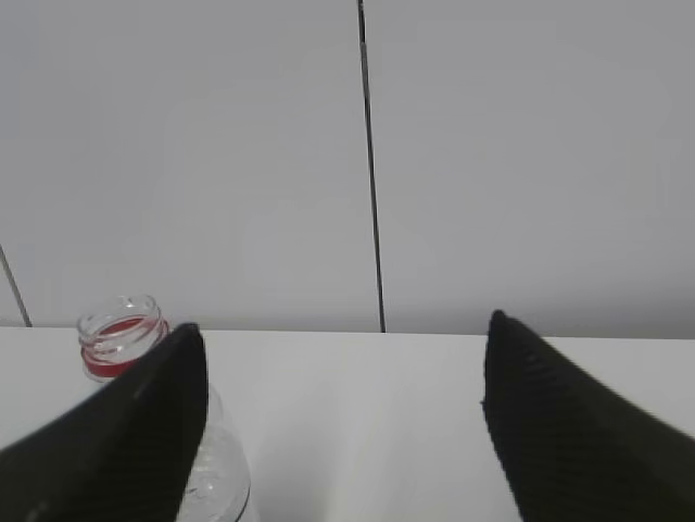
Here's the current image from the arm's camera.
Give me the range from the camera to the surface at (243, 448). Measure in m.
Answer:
Around 0.422 m
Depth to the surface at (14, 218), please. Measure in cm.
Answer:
Around 54.6 cm
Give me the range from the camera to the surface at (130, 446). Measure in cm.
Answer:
Around 7.9 cm
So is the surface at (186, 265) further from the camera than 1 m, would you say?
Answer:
No
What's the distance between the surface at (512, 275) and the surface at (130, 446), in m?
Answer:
Around 0.471 m
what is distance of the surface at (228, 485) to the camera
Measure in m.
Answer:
Around 0.237 m
